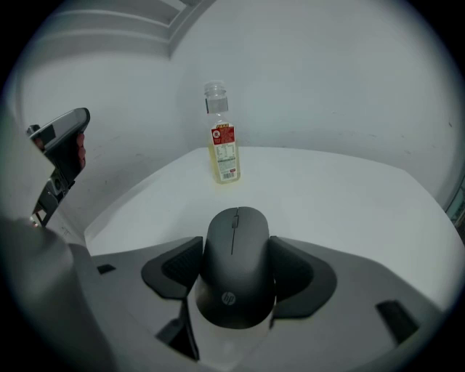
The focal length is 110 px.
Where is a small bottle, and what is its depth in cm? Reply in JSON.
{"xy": [221, 132], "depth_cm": 19.0}
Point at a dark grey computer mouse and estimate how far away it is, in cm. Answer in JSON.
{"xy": [241, 267], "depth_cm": 6.8}
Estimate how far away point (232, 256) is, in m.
0.074
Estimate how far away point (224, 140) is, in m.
0.199
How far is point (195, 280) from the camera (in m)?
0.071
